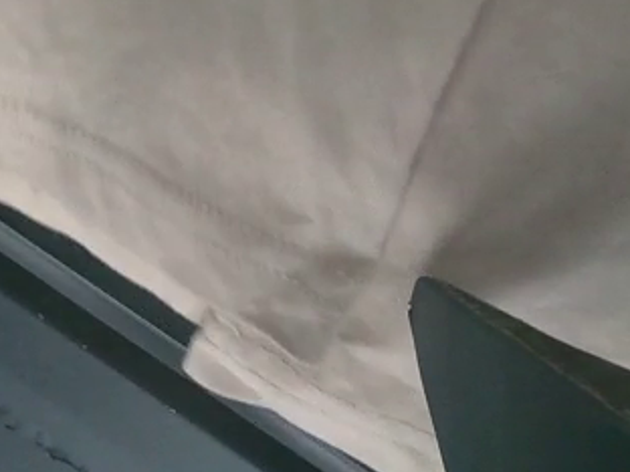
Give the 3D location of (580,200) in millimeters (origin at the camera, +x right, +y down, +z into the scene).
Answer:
(47, -6, 147)

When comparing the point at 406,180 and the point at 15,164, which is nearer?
the point at 406,180

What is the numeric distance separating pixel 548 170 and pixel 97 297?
0.129m

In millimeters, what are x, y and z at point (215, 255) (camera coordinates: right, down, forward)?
(-22, 4, 173)

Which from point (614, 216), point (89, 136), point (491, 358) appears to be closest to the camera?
point (491, 358)

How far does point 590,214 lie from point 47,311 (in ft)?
0.492

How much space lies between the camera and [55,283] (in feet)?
0.722

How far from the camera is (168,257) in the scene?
0.176 meters

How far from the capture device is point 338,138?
0.153 meters

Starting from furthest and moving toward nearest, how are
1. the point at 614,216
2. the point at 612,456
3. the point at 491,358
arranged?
the point at 614,216 → the point at 491,358 → the point at 612,456

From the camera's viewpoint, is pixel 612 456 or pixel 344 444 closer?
pixel 612 456

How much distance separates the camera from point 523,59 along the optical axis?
13.4 centimetres

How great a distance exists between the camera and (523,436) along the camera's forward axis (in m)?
0.107

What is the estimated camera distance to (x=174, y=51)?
152mm

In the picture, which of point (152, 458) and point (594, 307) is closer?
point (594, 307)

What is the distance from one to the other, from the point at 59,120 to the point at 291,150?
5.3 centimetres

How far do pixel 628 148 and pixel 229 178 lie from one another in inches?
2.93

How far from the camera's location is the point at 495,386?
4.56 inches

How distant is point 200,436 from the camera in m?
0.237

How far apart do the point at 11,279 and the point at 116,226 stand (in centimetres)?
6.4

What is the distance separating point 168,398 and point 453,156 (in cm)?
12.4

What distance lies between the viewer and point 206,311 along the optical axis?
180mm

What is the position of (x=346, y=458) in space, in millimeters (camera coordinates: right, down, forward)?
(9, 62, 226)
